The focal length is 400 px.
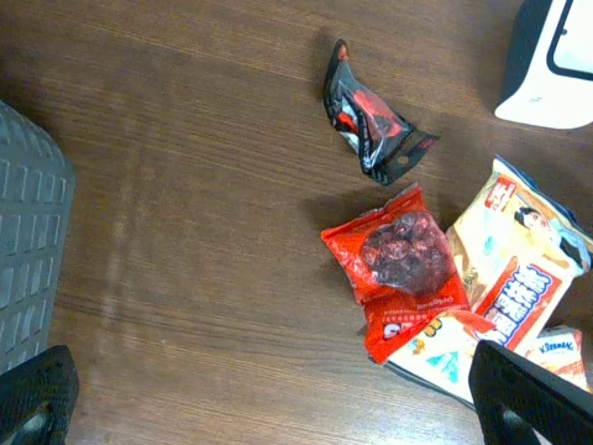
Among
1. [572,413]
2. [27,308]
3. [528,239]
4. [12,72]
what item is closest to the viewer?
[572,413]

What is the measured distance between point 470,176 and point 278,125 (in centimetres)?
19.7

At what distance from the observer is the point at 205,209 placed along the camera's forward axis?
0.386 meters

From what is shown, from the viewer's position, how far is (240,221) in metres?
0.389

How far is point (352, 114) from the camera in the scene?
37.3 cm

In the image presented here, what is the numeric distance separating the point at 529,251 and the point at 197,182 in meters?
0.301

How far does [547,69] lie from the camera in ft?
1.135

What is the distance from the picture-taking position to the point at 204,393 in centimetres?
38.6

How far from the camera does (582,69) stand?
1.140ft

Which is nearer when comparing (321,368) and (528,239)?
(528,239)

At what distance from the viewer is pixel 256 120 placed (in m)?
0.391

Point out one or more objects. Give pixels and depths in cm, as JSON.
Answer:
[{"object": "dark wrapper", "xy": [374, 118], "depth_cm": 37.4}, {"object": "red bag", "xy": [399, 266], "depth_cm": 34.9}]

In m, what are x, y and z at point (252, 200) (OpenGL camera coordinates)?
(-0.043, 0.021, -0.390)

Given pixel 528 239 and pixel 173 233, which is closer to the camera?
pixel 528 239

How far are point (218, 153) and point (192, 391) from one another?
0.233 m

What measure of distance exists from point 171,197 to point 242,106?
4.42 inches

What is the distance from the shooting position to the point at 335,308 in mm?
397

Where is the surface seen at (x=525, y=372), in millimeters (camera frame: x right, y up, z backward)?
(44, -29, -78)
